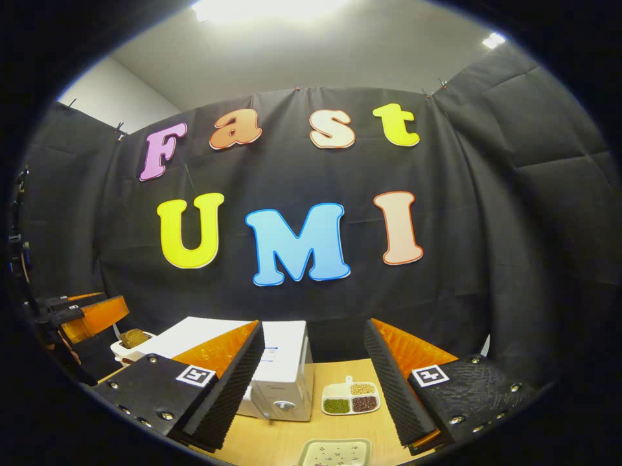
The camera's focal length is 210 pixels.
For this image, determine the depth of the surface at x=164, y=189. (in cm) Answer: 70.3
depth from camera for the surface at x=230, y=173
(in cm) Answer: 72.3
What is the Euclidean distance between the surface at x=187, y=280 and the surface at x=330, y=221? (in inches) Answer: 24.0
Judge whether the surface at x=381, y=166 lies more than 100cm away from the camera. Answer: no
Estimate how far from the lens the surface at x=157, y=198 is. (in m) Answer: 0.696
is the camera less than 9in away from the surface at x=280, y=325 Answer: no
